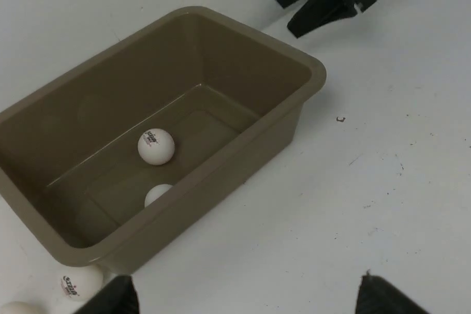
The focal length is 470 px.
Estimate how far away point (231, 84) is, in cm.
58.4
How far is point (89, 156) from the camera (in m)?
0.547
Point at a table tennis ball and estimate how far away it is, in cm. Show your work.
Pixel: (155, 143)
Edge pixels: (137, 147), (174, 147)
Size in pixels = 174 - 137 = 37 px
Real size ~ 4.0 cm
Distance = focal length * real size / size in pixels = 470 * 4.0 / 37 = 50.8 cm
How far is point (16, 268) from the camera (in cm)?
48.1
